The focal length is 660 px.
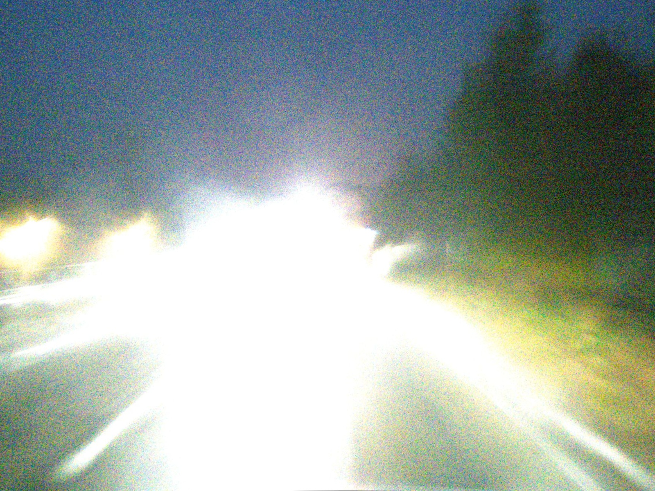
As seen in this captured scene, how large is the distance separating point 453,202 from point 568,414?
2321 centimetres

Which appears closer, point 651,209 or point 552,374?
point 552,374

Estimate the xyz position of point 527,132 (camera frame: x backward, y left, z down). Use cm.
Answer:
(-1746, -532, -286)

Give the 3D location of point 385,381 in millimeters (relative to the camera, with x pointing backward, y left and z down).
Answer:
(-7242, -638, 1424)

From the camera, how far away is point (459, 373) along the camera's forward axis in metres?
7.56

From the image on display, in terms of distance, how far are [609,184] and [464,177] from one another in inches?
396

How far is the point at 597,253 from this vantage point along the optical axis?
13302mm

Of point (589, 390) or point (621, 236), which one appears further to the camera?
point (621, 236)

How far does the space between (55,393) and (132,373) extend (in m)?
1.02

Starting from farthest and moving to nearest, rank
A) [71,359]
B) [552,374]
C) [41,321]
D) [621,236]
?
1. [41,321]
2. [621,236]
3. [71,359]
4. [552,374]

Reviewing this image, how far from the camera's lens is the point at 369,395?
21.8 ft

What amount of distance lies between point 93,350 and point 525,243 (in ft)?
41.5

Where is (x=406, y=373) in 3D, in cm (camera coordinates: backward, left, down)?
(-776, -93, 143)

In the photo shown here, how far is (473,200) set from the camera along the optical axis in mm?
22858

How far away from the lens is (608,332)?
7.66 meters

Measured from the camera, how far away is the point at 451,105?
21.7 metres

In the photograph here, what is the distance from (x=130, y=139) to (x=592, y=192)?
19.4 meters

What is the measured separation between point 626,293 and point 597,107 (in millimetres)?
3733

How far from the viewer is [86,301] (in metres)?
16.3

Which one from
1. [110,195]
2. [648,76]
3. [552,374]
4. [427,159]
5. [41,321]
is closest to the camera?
[552,374]

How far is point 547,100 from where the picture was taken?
54.9 feet

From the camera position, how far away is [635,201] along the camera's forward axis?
1286 cm

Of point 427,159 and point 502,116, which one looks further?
point 427,159
